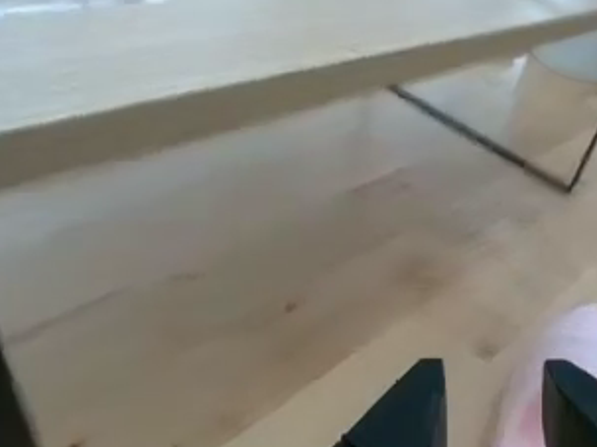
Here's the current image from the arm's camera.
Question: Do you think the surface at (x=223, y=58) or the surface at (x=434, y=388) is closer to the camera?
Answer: surface at (x=434, y=388)

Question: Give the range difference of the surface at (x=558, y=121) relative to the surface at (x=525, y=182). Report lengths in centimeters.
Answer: 10.1

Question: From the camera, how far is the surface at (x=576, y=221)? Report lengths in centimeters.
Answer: 42.6

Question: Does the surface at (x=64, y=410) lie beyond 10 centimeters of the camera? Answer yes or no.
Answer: yes

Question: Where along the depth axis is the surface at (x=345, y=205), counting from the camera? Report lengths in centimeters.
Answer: 40.0

